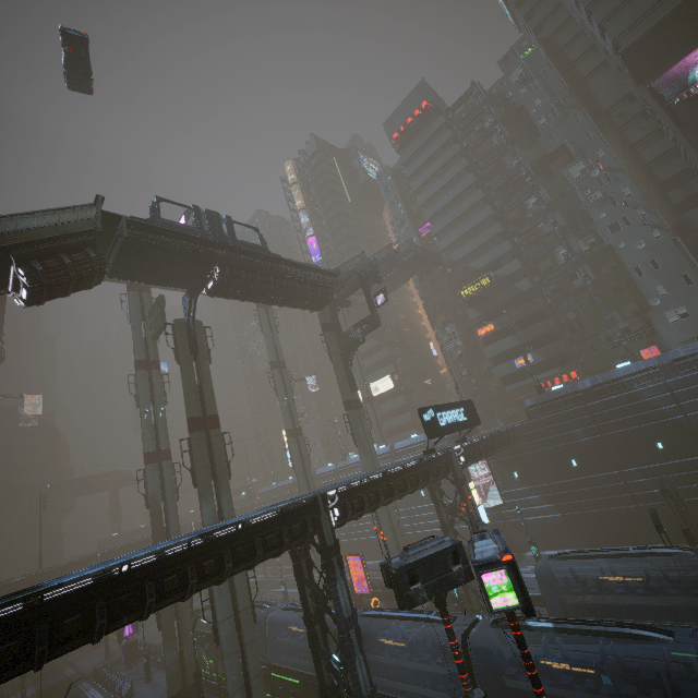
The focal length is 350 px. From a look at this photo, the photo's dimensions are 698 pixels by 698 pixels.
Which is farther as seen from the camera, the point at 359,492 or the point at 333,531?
the point at 359,492

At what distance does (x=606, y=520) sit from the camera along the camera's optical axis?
30969mm

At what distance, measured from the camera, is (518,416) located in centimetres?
4838

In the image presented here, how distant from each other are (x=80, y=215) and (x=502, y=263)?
45777mm

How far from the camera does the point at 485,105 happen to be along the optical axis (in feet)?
168

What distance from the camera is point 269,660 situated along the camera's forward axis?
24.2 metres

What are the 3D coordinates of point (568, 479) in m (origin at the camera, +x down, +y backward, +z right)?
(12.38, -33.16, 20.88)

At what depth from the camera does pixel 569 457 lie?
3306 centimetres

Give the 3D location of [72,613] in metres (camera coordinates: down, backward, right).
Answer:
(7.96, -10.51, -8.32)

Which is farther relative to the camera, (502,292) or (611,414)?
(502,292)

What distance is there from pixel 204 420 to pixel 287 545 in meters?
13.1

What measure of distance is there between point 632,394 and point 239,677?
1398 inches

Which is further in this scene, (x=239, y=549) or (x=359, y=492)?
(x=359, y=492)

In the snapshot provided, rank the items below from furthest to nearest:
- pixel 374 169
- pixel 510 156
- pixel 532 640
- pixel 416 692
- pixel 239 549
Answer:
pixel 374 169 → pixel 510 156 → pixel 532 640 → pixel 416 692 → pixel 239 549

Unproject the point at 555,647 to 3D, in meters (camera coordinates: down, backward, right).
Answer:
(17.55, -20.53, 12.16)

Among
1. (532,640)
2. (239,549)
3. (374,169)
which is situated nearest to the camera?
(239,549)

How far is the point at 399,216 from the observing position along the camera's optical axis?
61250mm

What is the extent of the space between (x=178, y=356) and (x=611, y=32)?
5597cm

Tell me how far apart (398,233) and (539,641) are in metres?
54.8

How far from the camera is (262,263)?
27906mm

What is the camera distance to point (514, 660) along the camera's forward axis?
1505cm

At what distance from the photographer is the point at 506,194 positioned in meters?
51.5

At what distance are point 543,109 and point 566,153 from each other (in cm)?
682
